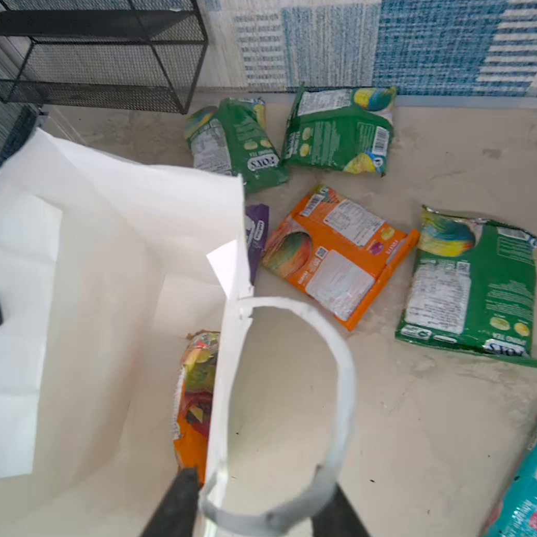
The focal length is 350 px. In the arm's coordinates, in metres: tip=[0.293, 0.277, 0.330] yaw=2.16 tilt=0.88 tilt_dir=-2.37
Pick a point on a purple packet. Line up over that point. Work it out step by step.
Purple packet: pixel (257, 213)
Spot straight below the gripper: (310, 459)
Error right in the picture ≈ -0.047 m
Error up in the picture ≈ 0.268 m
Picture right, in the arm's axes = (cos(yaw), sin(yaw)) = (cos(2.16), sin(2.16)) = (-0.556, 0.831)
Picture up, in the arm's axes = (-sin(yaw), cos(yaw)) = (-0.831, -0.556)
Move = error right × picture right + error up × picture up = -0.047 × (-0.556, 0.831) + 0.268 × (-0.831, -0.556) = (-0.197, -0.188) m
Goal = tip + move = (0.293, 0.277) + (-0.197, -0.188) = (0.096, 0.089) m
Distance to move = √((-0.197)² + (-0.188)²) = 0.272 m
Lined up before the move (within 0.02 m)? 0.272 ≥ 0.02, so no
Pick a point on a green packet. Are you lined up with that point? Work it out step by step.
Green packet: pixel (472, 291)
Spot straight below the gripper: (310, 459)
Error right in the picture ≈ 0.184 m
Error up in the picture ≈ 0.156 m
Picture right, in the arm's axes = (cos(yaw), sin(yaw)) = (cos(2.16), sin(2.16)) = (-0.556, 0.831)
Picture up, in the arm's axes = (-sin(yaw), cos(yaw)) = (-0.831, -0.556)
Move = error right × picture right + error up × picture up = 0.184 × (-0.556, 0.831) + 0.156 × (-0.831, -0.556) = (-0.232, 0.066) m
Goal = tip + move = (0.293, 0.277) + (-0.232, 0.066) = (0.061, 0.343) m
Distance to move = √((-0.232)² + 0.066²) = 0.241 m
Lined up (within 0.02 m)? 0.241 ≥ 0.02, so no
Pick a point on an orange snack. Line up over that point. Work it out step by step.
Orange snack: pixel (334, 248)
Spot straight below the gripper: (310, 459)
Error right in the picture ≈ 0.044 m
Error up in the picture ≈ 0.220 m
Picture right, in the arm's axes = (cos(yaw), sin(yaw)) = (cos(2.16), sin(2.16)) = (-0.556, 0.831)
Picture up, in the arm's axes = (-sin(yaw), cos(yaw)) = (-0.831, -0.556)
Move = error right × picture right + error up × picture up = 0.044 × (-0.556, 0.831) + 0.220 × (-0.831, -0.556) = (-0.207, -0.086) m
Goal = tip + move = (0.293, 0.277) + (-0.207, -0.086) = (0.086, 0.191) m
Distance to move = √((-0.207)² + (-0.086)²) = 0.224 m
Lined up before the move (within 0.02 m)? 0.224 ≥ 0.02, so no
